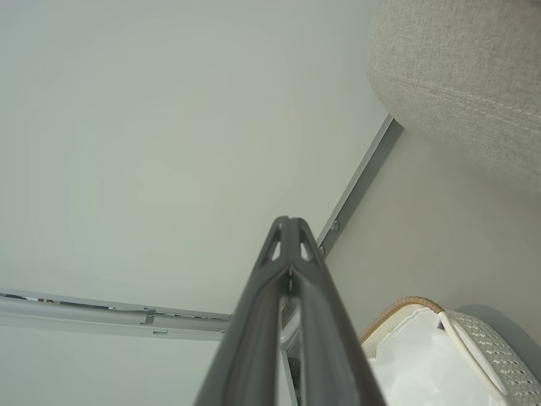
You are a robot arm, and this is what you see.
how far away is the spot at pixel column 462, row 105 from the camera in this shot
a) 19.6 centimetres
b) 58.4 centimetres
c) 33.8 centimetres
a
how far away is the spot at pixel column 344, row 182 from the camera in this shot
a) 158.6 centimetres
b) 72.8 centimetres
b
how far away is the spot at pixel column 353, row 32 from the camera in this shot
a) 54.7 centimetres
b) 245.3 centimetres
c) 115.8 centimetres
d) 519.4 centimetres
a
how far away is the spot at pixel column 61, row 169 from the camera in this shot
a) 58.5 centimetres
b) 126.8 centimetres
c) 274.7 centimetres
a
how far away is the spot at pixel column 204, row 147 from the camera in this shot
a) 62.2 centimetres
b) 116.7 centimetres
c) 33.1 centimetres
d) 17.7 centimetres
a
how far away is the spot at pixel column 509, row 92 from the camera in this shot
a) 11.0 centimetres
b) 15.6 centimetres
b
